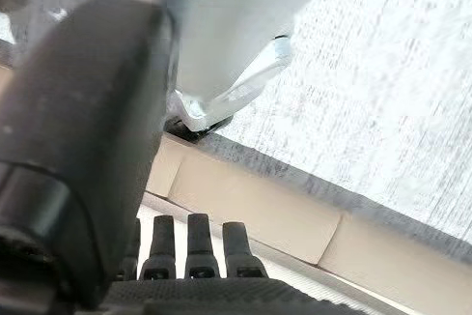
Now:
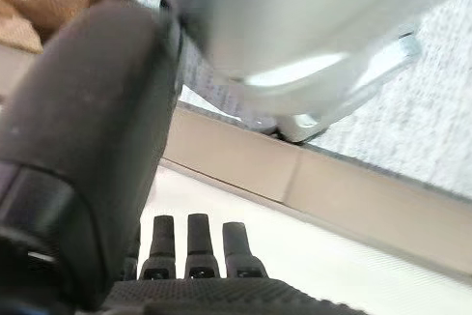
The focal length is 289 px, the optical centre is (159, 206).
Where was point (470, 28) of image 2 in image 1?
[360, 27]
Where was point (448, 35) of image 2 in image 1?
[339, 34]
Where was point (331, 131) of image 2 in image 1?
[235, 121]
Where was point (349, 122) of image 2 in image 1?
[250, 113]
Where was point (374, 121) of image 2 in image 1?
[271, 114]
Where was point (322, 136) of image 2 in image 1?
[229, 125]
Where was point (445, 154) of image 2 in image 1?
[327, 148]
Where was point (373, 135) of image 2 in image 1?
[269, 128]
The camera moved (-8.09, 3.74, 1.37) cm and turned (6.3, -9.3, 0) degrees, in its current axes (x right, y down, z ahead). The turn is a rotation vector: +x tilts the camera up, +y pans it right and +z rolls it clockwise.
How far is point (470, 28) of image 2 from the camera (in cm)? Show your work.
Match in image 1: (360, 27)
Lens distortion: too large to triangulate
Estimated depth ≈ 47.8 cm
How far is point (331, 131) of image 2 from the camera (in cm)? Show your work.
Match in image 1: (235, 121)
Lens distortion: small
With the camera's turn undone = (235, 121) rotated by (-6.3, 9.3, 0) degrees = (285, 151)
Parallax in x = 285 − 331 = -46 px
Pixels from centre = 285 − 159 = 126 px
Depth = (focal length × move right − pixels from centre × move ahead) / parallax = (289 × (-8.09) − 126 × 1.37) / (-46) = (-2338.01 − 172.62) / (-46) = -2510.63 / (-46) = 54.6 cm
